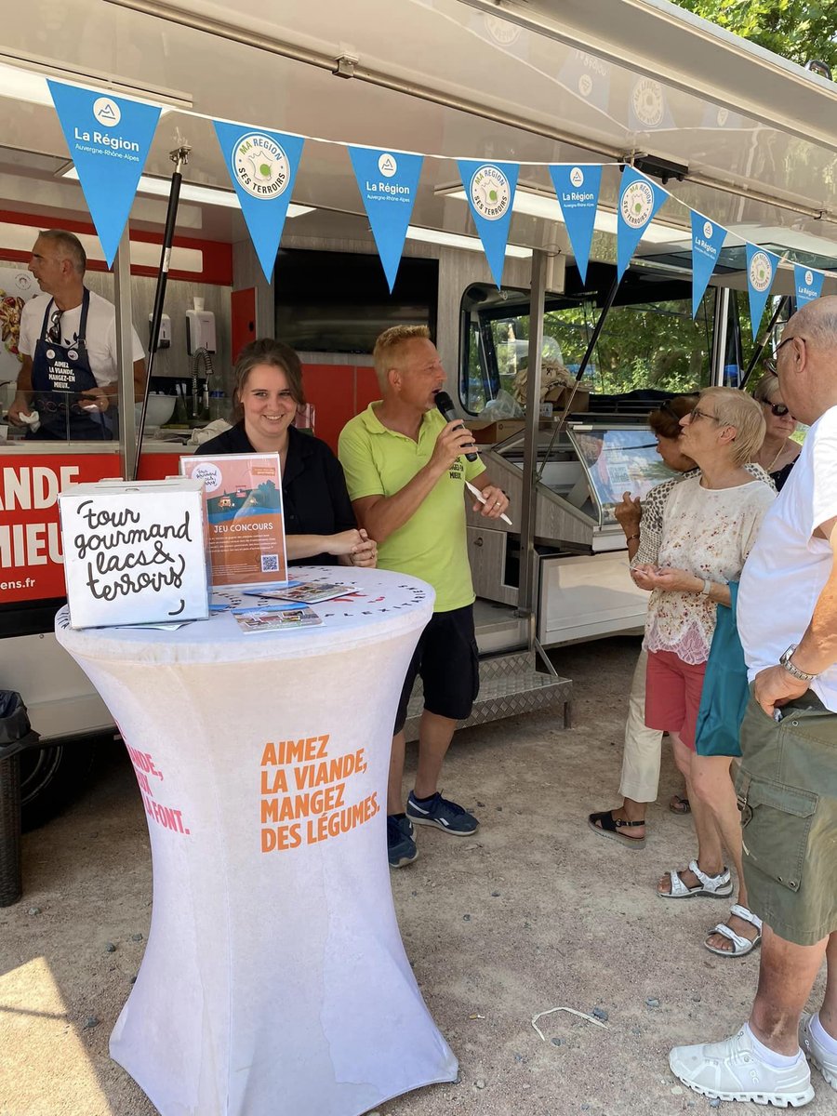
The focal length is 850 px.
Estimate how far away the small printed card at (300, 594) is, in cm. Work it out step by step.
Edge pixels: (250, 596), (352, 585)
Real span ≈ 25.2 cm
Span in pixels = sqrt((352 - 250)^2 + (596 - 585)^2) = 103 px
Depth = focal length * real span / span in pixels = 850 * 25.2 / 103 = 208.0 cm
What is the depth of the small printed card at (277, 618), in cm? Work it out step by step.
Edge pixels: (236, 621), (318, 614)
Real span ≈ 17.0 cm
Span in pixels = sqrt((318 - 236)^2 + (621 - 614)^2) = 82 px
Depth = focal length * real span / span in pixels = 850 * 17.0 / 82 = 176.2 cm
